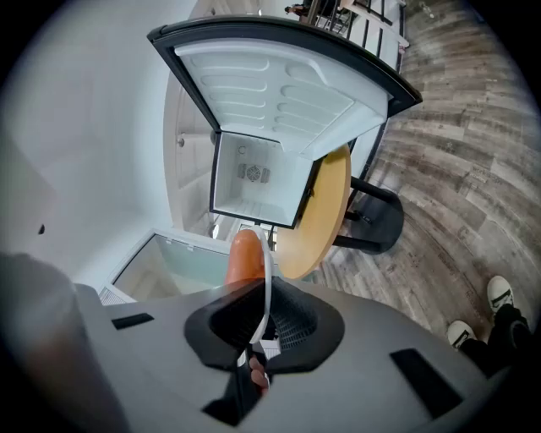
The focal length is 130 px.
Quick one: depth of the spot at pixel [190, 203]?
3.456 metres
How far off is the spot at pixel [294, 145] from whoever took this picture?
0.420 metres
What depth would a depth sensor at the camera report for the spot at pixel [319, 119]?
0.270 metres
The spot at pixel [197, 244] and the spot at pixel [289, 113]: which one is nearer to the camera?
The spot at pixel [289, 113]
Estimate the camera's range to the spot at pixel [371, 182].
0.991 metres
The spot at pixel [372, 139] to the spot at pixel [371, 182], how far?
0.472 metres
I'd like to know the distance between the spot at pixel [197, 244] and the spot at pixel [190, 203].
2.500 metres
